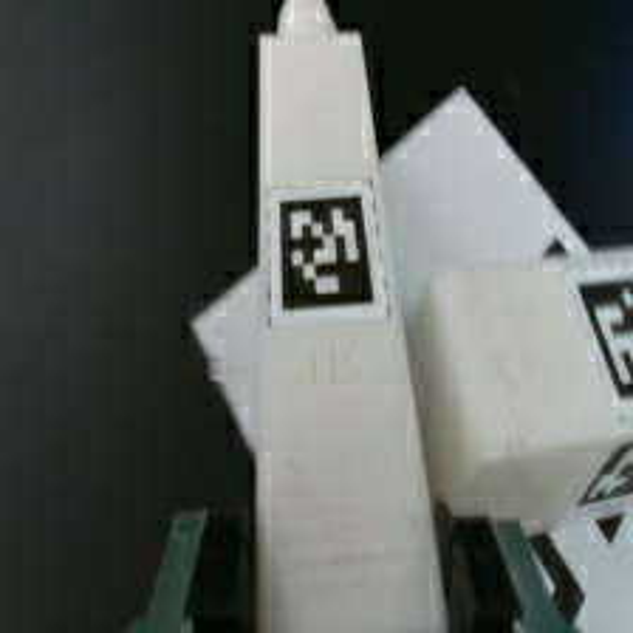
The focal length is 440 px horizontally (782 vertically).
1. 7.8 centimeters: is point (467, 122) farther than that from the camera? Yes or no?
Yes
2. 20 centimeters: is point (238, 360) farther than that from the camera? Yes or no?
No
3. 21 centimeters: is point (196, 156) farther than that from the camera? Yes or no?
No
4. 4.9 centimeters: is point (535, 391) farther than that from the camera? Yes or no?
Yes
